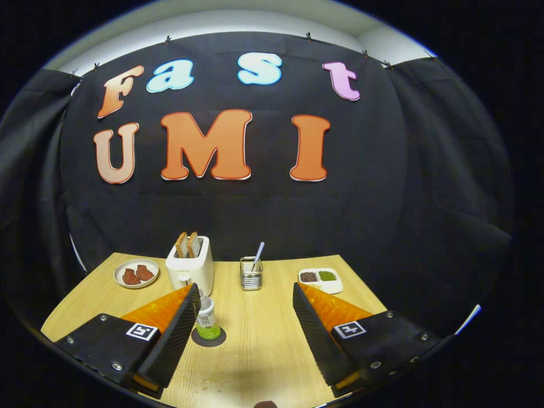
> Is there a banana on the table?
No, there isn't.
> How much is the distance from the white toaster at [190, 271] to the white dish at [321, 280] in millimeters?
About 439mm
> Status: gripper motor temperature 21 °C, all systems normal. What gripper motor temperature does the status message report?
The gripper motor temperature is 21 °C.
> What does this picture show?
A wide-angle view shows an open gripper over a wooden table with a toaster holding bread, a plate of food, a small bottle and a divided dish, in front of a black curtain with colorful letters.
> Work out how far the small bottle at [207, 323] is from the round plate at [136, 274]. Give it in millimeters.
About 444mm
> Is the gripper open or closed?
The gripper is open.
